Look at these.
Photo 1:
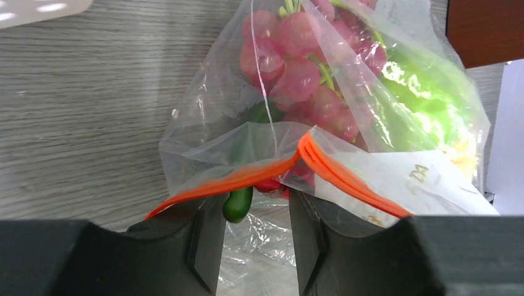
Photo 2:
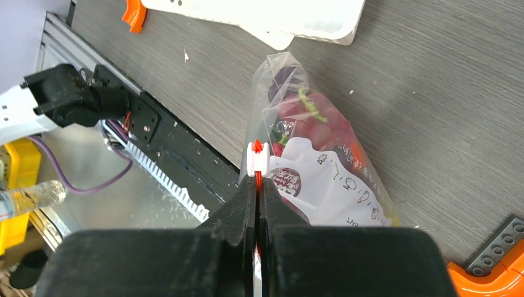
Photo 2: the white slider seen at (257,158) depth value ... 13.0 cm.
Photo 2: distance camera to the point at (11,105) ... 37.6 cm.
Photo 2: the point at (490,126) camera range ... 28.3 cm.
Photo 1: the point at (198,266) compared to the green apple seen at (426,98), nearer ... The point at (198,266).
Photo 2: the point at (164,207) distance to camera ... 52.5 cm.
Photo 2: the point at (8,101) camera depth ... 37.6 cm.
